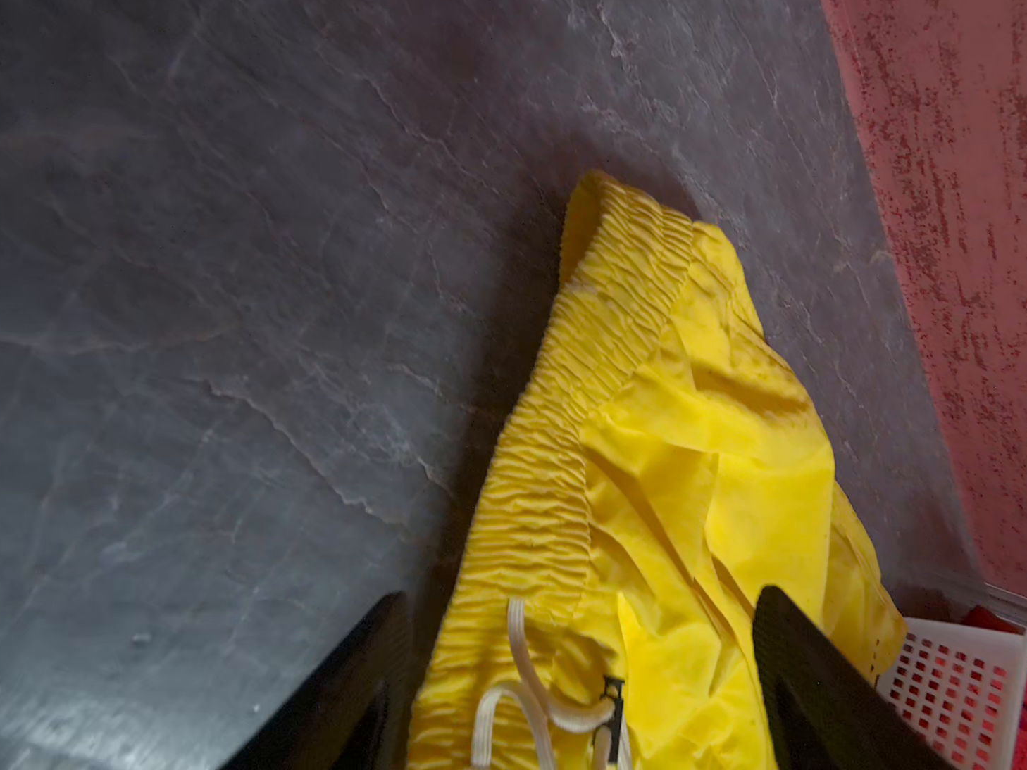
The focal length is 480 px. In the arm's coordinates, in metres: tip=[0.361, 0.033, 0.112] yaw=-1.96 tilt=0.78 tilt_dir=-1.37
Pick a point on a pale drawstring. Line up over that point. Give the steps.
Pale drawstring: pixel (542, 709)
Going straight down, the gripper lands at: (402, 484)
Offset right in the image ≈ 0.026 m
Offset up in the image ≈ -0.062 m
Image right, in the arm's axes = (cos(yaw), sin(yaw)) = (cos(-1.96), sin(-1.96)) = (-0.379, -0.925)
Image up, in the arm's axes = (-sin(yaw), cos(yaw)) = (0.925, -0.379)
Move = offset right × image right + offset up × image up = 0.026 × (-0.379, -0.925) + (-0.062) × (0.925, -0.379) = (-0.067, -0.001) m
New position = tip + move = (0.361, 0.033) + (-0.067, -0.001) = (0.294, 0.032) m
Length of the move = √((-0.067)² + (-0.001)²) = 0.067 m
Lined up before the move (within 0.02 m)? 0.067 ≥ 0.02, so no
